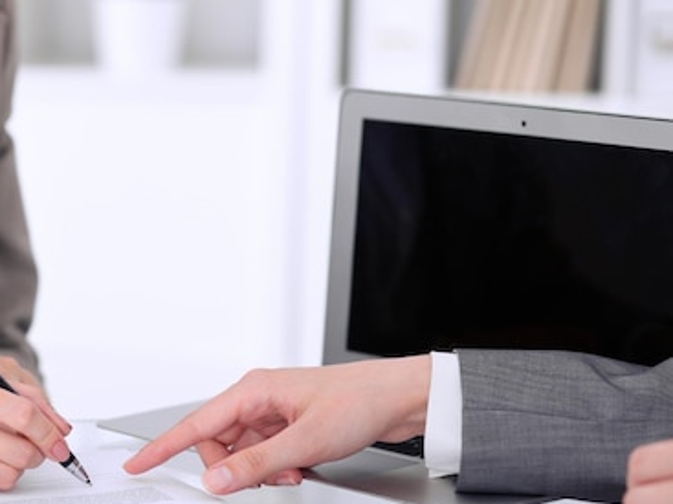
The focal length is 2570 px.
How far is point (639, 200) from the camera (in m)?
1.352
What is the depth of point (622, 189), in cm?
135.5
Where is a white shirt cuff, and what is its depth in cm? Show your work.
Position in the image: (444, 416)
Opposite edges: (442, 473), (446, 354)
Apparent span = sqrt((446 - 442)^2 + (473 - 354)^2) = 119 px
Physical span: about 6.0 cm
Distance = focal length * physical span / apparent span = 2570 * 6.0 / 119 = 129.6 cm
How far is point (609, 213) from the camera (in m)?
1.362
